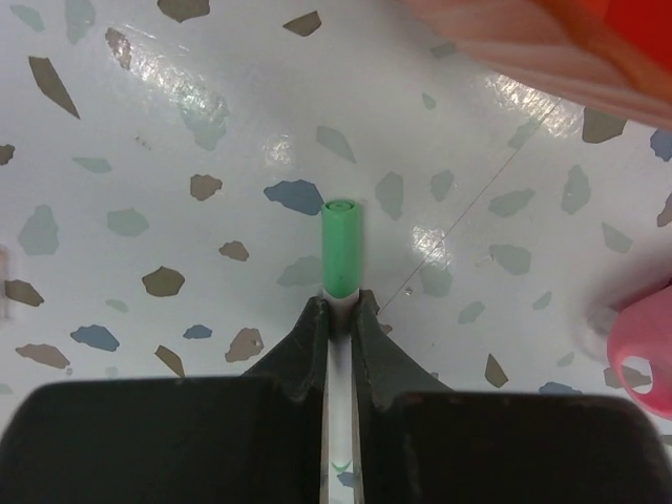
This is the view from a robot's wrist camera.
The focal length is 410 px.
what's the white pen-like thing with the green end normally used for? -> Writing or drawing, if it's a pen
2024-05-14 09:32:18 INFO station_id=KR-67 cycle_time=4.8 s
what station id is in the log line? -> The station id is KR-67.
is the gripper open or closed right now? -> Closed, around the green and white stick
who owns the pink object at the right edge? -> Can't tell from the photo
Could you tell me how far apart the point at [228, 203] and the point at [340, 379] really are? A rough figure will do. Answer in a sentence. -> A string stretched from the point at [228, 203] to the point at [340, 379] would measure 0.08 m.
